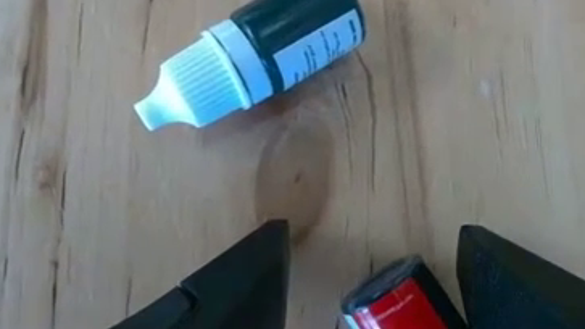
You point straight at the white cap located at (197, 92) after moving 37 mm left and 33 mm up.
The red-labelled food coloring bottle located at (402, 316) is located 18 mm from the end effector's fingertips.
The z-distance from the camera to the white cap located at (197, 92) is 100 mm.
